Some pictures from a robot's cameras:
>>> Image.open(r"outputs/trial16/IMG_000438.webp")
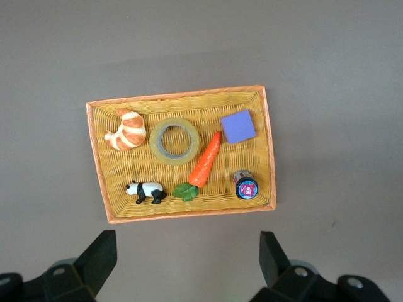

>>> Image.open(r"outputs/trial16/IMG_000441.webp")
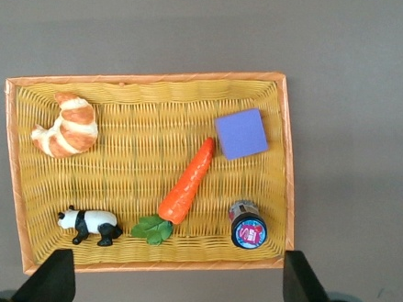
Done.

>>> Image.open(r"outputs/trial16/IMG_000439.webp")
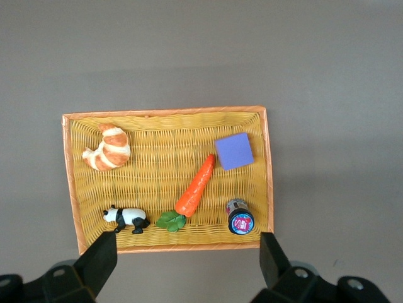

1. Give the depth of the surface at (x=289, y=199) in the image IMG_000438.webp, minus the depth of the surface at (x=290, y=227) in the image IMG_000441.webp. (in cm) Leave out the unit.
11.1
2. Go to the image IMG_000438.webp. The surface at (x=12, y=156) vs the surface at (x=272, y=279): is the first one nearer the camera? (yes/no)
No
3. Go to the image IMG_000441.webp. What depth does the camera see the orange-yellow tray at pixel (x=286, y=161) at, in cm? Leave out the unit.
50.3
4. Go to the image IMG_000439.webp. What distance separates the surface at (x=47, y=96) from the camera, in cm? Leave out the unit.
52.2
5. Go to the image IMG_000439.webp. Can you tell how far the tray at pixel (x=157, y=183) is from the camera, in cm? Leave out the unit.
53.8
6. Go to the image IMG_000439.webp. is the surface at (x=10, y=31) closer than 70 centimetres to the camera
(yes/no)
Yes
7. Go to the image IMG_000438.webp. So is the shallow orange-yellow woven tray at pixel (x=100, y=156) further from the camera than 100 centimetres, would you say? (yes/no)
No
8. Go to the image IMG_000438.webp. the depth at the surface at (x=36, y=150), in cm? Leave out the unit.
61.1
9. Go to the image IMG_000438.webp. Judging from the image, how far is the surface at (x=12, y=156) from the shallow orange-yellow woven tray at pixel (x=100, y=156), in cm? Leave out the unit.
25.3
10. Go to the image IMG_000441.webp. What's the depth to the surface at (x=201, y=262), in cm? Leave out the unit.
52.7
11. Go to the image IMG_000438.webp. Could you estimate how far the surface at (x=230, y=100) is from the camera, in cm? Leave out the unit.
56.5
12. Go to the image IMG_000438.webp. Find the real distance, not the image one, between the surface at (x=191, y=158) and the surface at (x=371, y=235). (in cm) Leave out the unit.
51.9
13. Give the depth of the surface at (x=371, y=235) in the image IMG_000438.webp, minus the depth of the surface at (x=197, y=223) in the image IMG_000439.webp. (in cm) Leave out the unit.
9.2
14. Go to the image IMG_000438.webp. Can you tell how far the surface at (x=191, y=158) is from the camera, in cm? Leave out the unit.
55.9
